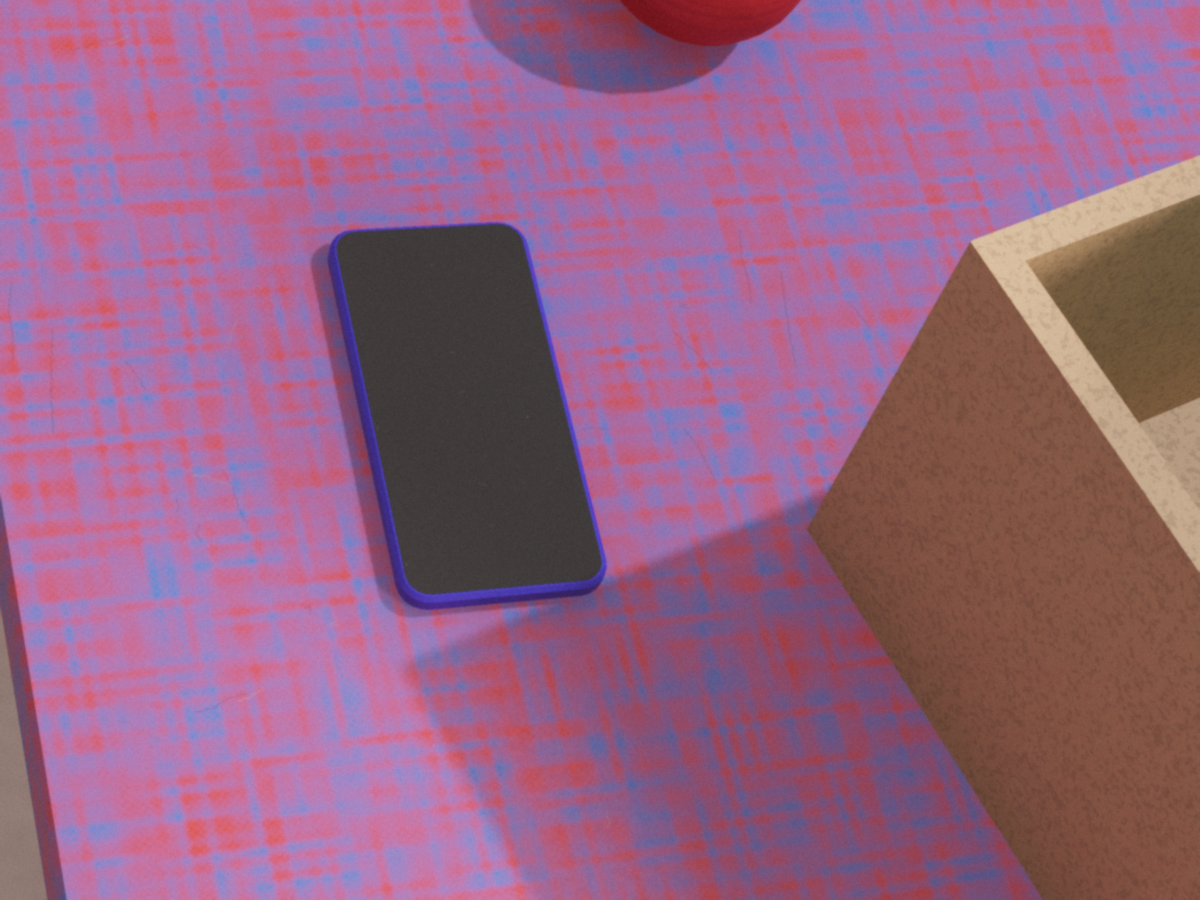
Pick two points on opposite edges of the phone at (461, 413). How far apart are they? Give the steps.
Actual size ~ 7.1 cm
Edge pixels: (364, 434), (564, 392)
Apparent size = sqrt((564 - 364)**2 + (434 - 392)**2) = 204 px
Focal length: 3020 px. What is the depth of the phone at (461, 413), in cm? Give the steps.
Depth = focal length * actual size / apparent size = 3020 * 7.1 / 204 = 105.1 cm
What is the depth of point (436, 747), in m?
0.94
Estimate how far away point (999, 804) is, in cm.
96.6
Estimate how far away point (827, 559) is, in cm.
101.0
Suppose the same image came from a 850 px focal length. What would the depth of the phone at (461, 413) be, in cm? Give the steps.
Depth = focal length * actual size / apparent size = 850 * 7.1 / 204 = 29.6 cm
